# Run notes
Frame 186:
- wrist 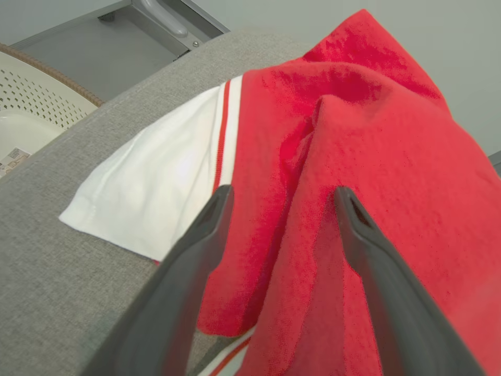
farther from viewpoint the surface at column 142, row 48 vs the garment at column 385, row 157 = the surface at column 142, row 48
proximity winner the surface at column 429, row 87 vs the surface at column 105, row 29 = the surface at column 429, row 87
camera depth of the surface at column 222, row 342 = 6 inches
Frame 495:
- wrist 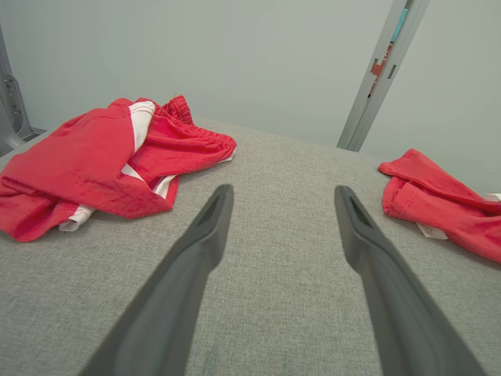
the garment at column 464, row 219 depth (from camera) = 10 inches
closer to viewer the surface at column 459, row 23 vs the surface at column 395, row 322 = the surface at column 395, row 322
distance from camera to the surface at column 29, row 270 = 7 inches
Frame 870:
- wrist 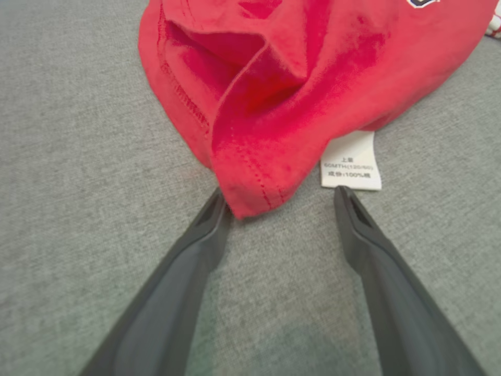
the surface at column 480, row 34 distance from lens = 6 inches
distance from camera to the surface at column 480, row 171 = 4 inches
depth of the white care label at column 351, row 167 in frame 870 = 4 inches
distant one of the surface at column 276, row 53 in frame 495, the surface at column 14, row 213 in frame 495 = the surface at column 276, row 53 in frame 495
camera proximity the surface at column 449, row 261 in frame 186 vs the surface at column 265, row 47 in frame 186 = the surface at column 449, row 261 in frame 186
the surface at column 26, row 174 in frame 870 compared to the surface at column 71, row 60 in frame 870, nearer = the surface at column 26, row 174 in frame 870
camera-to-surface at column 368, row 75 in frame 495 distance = 24 inches
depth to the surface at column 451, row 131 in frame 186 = 4 inches
